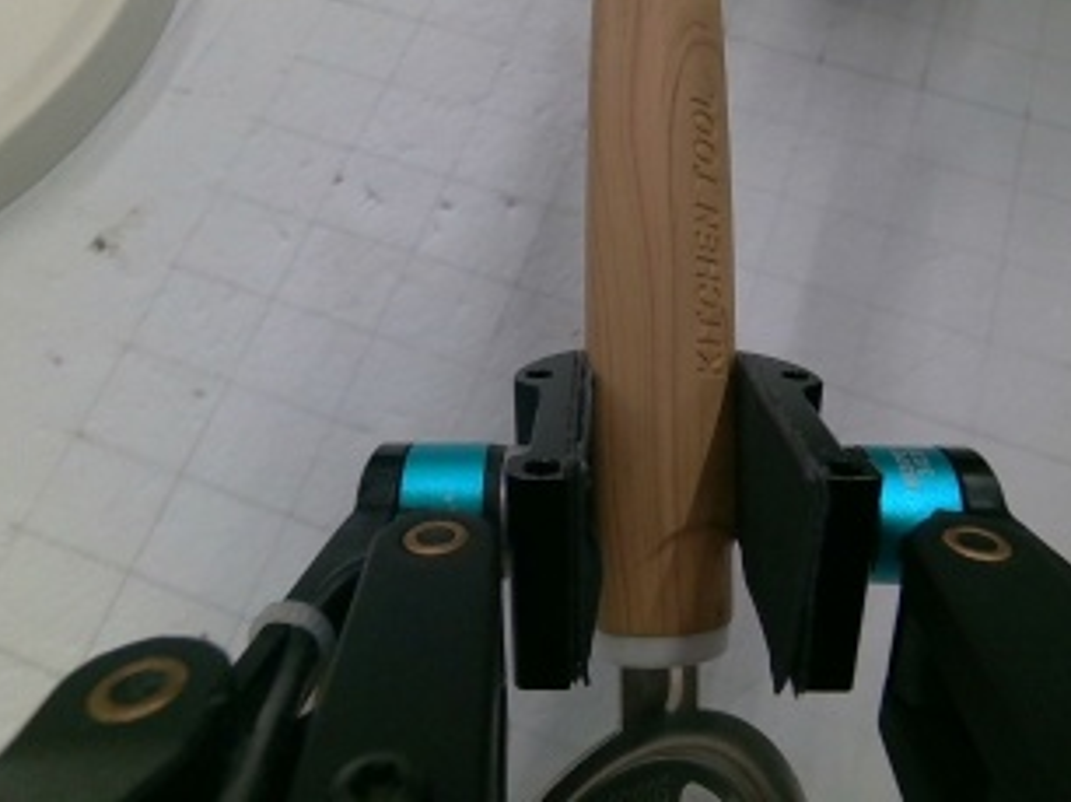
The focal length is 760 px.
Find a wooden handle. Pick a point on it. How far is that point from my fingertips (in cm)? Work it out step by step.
Where the fingertips would meet: at (653, 430), depth ≈ 11.4 cm
Wooden handle: at (656, 92), depth ≈ 9.3 cm
Forward = object depth - fingertip depth = 9.3 - 11.4 = -2.1 cm
Right of the fingertips ≈ -0.1 cm
Down from the fingertips ≈ -4.3 cm
Total distance = sqrt(forward^2 + right^2 + down^2) = sqrt((-2.1)^2 + (-0.1)^2 + (-4.3)^2) = 4.8 cm
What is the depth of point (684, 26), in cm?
9.7
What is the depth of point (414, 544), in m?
0.068
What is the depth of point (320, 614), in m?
0.065
